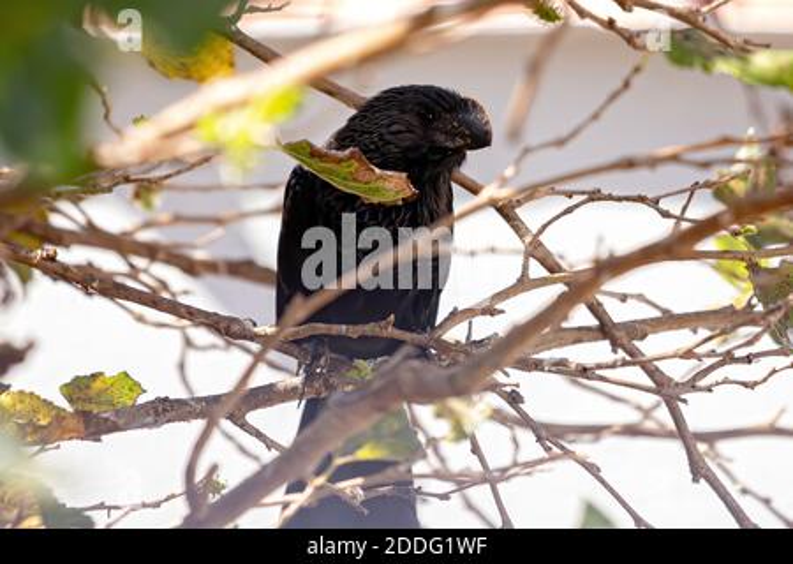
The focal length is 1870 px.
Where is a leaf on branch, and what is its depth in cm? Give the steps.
Location: (353, 173)
Edges: (281, 145), (413, 198)
Size in pixels = √((413 − 281)² + (198 − 145)²) = 142 px
Physical size ≈ 8.5 cm
Distance from the camera = focal length × physical size / size in pixels = 1870 × 8.5 / 142 = 111.9 cm
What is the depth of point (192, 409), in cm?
137.7
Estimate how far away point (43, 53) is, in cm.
84.7
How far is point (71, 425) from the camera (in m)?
1.283
